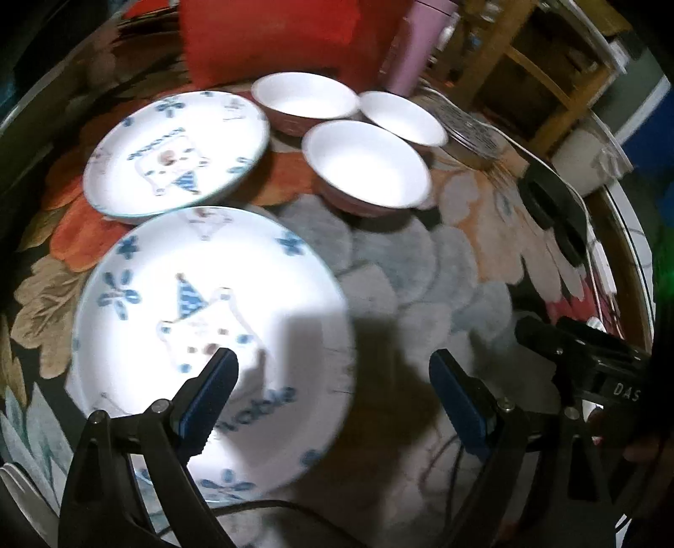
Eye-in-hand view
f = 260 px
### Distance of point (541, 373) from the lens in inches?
8.8in

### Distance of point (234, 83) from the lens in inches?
11.4in

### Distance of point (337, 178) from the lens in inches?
8.9in

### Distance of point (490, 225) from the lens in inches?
11.3in

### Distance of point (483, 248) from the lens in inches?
10.5in

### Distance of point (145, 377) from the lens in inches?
5.2in

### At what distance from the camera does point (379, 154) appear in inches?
9.2in

